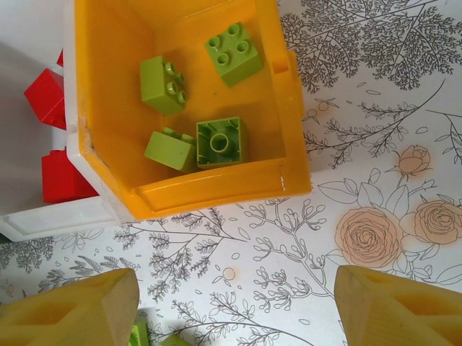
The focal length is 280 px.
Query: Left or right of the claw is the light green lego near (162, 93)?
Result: left
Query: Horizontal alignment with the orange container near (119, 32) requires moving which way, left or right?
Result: Should be left.
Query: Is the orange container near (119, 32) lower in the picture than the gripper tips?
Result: No.
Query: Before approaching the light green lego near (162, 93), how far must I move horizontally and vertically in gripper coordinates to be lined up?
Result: Move the gripper 5.0 centimeters to the left and 3.8 centimeters up.
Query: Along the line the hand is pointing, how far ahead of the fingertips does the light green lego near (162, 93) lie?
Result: Looks like 13.5 centimeters.
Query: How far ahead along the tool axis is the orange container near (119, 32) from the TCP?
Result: 15.6 centimeters from the fingertips.
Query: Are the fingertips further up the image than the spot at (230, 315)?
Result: Yes.
